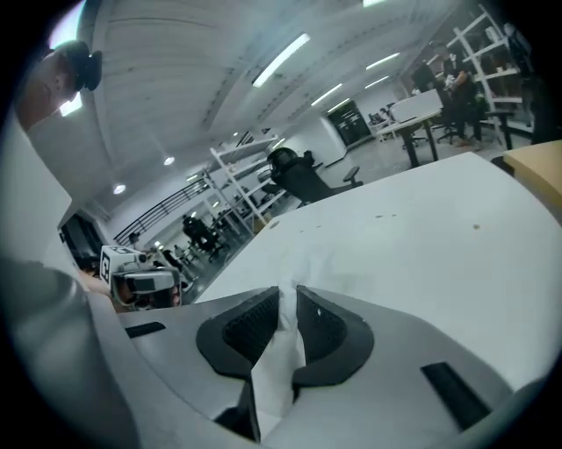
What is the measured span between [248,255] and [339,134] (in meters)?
6.640

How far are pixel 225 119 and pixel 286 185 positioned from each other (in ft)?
9.981

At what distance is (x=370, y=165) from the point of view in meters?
2.836

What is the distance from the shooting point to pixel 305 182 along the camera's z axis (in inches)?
38.47

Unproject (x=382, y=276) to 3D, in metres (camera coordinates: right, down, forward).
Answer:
(0.119, 0.066, 0.138)

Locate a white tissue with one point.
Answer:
(279,352)

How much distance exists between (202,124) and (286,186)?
2854mm

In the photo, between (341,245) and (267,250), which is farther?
(267,250)

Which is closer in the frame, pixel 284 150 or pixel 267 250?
pixel 267 250

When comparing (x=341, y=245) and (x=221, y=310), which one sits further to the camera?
(x=341, y=245)

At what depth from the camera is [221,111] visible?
220.4 centimetres

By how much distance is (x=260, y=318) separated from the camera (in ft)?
0.251

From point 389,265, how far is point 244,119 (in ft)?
14.444

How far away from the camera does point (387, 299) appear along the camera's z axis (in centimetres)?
11.2

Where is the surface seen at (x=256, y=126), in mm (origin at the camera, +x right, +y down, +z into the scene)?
(-948, -3074, 3594)

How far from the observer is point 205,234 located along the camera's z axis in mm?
2814

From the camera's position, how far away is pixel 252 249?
49.8 centimetres

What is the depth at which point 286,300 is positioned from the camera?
0.106 m
